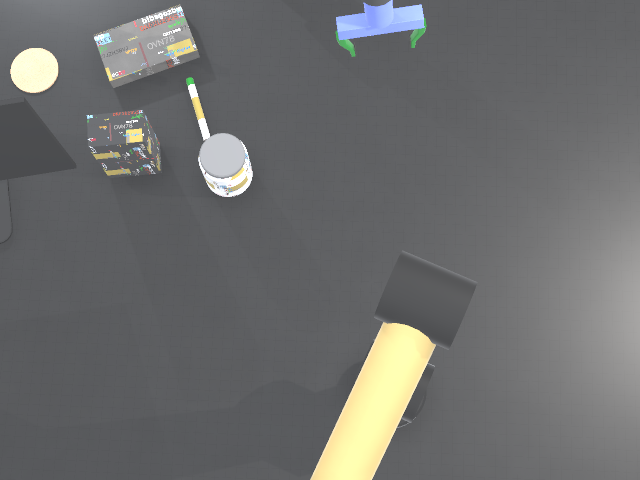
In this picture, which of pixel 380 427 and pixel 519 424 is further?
pixel 519 424

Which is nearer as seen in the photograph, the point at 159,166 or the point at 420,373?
the point at 420,373

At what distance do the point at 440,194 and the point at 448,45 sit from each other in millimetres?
294

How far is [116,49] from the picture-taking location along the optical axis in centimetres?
203.7

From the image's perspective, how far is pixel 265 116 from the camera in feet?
6.684

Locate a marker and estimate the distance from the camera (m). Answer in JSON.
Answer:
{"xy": [198, 108], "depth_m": 2.030}

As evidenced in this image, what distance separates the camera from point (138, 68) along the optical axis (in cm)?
202.7

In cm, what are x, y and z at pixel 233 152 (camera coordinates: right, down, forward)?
(-15.0, -15.2, 189.4)

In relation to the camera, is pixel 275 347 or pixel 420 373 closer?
pixel 420 373

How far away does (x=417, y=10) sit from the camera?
166.7cm

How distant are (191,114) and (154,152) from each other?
136 mm

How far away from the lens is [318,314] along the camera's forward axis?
194.6 centimetres

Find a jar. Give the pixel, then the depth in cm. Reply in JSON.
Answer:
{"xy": [225, 165], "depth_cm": 188.9}

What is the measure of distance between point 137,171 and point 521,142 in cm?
70.7

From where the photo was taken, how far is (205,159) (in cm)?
189.2

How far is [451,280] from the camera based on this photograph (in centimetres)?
141.3

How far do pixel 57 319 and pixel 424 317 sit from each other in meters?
0.818

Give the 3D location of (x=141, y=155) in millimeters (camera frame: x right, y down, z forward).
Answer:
(-312, -148, 1909)

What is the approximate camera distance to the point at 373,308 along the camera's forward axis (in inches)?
76.62
